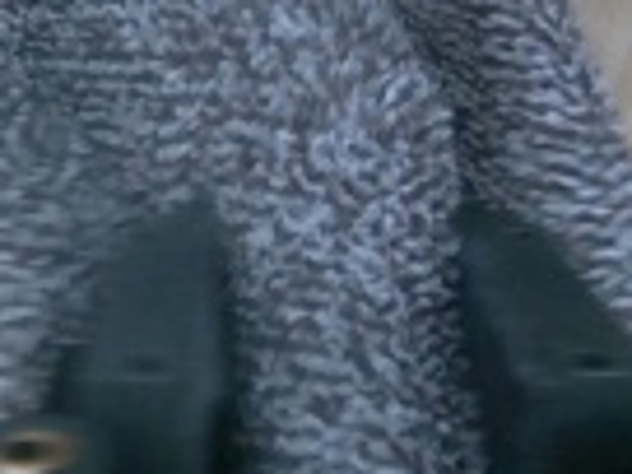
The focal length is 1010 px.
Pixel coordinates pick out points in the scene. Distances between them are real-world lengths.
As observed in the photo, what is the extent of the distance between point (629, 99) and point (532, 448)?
0.102 meters

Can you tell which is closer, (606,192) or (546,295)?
(546,295)

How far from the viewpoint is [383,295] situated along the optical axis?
98 mm

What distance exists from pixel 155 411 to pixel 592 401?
0.106 ft

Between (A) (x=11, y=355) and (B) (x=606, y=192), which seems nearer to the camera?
(A) (x=11, y=355)

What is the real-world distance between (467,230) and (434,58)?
0.034 meters

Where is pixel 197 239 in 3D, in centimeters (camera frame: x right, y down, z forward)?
(-1.2, 0.0, 9.6)

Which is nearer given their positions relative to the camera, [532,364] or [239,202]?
[532,364]

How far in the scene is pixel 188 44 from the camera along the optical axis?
118mm

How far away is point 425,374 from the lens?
9.4 centimetres

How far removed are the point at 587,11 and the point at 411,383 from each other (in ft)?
0.343

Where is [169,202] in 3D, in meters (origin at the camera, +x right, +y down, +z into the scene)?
(-0.016, -0.004, 0.105)

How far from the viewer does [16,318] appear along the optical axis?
0.308 ft

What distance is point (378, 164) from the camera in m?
0.108

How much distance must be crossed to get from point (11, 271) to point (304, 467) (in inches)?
1.35

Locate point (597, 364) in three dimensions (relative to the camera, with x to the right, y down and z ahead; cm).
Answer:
(2.1, 1.0, 8.0)

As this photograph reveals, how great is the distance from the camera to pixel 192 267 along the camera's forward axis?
0.091 meters

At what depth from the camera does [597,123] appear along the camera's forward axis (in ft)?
0.394

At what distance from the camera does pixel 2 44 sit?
0.113m

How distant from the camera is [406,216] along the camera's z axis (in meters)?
0.103
